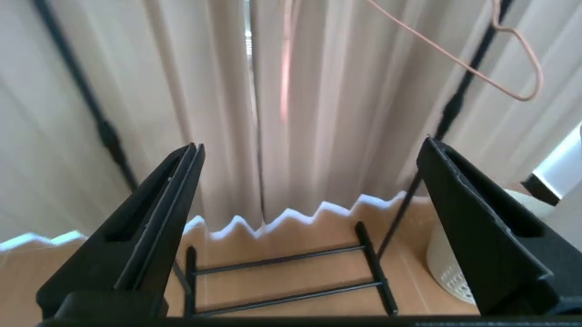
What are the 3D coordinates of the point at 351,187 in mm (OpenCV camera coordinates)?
(288, 106, 1357)

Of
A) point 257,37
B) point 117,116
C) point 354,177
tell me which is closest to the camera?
point 257,37

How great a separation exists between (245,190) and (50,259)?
925 mm

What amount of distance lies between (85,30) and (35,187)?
2.293 feet

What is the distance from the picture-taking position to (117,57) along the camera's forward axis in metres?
0.778

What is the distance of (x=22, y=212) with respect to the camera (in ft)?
3.875

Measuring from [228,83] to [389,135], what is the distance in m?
0.694

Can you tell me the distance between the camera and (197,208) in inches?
49.86

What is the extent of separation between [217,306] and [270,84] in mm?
876

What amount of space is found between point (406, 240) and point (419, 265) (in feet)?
0.427

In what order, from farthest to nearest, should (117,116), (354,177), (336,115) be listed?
(354,177), (336,115), (117,116)

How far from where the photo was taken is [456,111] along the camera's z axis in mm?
689

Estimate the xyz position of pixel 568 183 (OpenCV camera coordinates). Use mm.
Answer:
(1360, 92, 1432)

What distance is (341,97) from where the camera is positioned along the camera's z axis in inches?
40.89

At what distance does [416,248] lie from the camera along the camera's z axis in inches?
53.72

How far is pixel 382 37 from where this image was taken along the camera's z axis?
2.814 feet

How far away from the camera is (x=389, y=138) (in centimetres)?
123.2

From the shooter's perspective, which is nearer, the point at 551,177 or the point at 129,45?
the point at 129,45

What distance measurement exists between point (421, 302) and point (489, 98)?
0.837 m

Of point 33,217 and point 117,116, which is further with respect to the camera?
point 33,217

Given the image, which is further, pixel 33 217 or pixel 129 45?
pixel 33 217

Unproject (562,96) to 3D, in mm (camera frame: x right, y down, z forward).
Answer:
(1089, -268, 1174)

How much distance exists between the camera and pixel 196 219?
136.5cm
